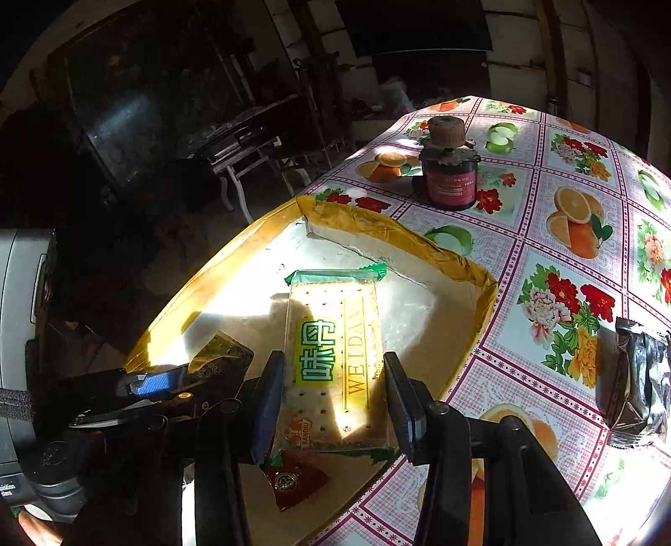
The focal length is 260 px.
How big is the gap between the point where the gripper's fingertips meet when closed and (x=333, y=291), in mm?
36

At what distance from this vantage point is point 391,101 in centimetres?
172.0

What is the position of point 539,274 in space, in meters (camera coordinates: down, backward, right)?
(-0.013, -0.157, 0.167)

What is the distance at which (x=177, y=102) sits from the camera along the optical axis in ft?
6.067

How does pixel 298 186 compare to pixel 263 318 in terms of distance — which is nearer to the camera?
pixel 263 318

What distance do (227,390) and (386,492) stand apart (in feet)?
0.364

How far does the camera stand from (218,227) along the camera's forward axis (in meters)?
2.035

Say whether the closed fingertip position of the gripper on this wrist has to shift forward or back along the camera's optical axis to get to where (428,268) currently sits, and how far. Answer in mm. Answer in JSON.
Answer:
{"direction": "forward", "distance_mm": 42}

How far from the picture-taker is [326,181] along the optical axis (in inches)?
12.74

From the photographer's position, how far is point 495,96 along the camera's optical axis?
131.3 centimetres

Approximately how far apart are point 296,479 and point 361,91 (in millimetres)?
2885

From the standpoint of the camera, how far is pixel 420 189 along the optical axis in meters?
0.247

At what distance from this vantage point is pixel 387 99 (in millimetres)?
1755

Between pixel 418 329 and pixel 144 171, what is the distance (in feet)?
9.519

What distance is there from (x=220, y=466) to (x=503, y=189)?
0.319 metres

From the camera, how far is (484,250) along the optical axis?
189 millimetres

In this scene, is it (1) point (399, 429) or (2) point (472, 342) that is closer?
(1) point (399, 429)

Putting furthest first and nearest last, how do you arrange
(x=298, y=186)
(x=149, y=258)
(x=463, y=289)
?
(x=149, y=258) > (x=298, y=186) > (x=463, y=289)

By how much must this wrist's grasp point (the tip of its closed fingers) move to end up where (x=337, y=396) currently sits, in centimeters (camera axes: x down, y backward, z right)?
(0.8, 2.8, 0.1)

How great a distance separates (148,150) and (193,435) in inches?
116.73

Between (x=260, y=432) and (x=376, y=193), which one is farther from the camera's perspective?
(x=376, y=193)

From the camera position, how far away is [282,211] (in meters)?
0.221

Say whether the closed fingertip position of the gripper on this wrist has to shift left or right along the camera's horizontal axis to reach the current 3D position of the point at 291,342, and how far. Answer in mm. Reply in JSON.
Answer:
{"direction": "left", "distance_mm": 20}

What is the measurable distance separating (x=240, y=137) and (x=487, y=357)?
159.4cm

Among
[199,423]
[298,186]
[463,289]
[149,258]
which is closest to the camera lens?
[199,423]

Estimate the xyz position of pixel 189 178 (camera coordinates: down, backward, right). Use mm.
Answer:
(-1197, -2283, -1531)

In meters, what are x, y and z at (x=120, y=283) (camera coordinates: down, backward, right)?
(-0.065, -2.000, -2.178)
